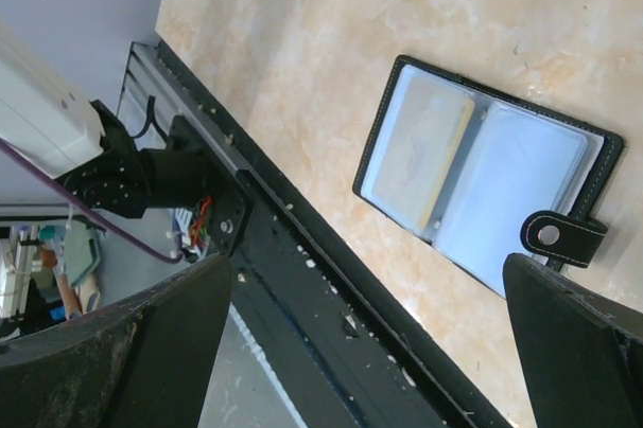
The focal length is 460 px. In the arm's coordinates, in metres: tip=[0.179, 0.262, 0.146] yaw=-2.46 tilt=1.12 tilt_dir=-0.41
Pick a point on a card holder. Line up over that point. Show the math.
Card holder: at (480, 161)
Going straight down, the gripper lands at: (541, 249)
Offset right in the image ≈ -0.031 m
Offset up in the image ≈ 0.049 m
Image right, in the arm's axes = (cos(yaw), sin(yaw)) = (cos(-2.46), sin(-2.46)) = (-0.777, -0.630)
Image up, in the arm's axes = (-sin(yaw), cos(yaw)) = (0.630, -0.777)
Move = offset right · image right + offset up · image up = -0.031 · (-0.777, -0.630) + 0.049 · (0.630, -0.777) = (0.055, -0.019) m
Target = tip + move = (0.179, 0.262) + (0.055, -0.019) = (0.234, 0.243) m
Distance to move = √(0.055² + (-0.019)²) = 0.058 m
Lined up to begin with (within 0.02 m)? 0.058 ≥ 0.02, so no
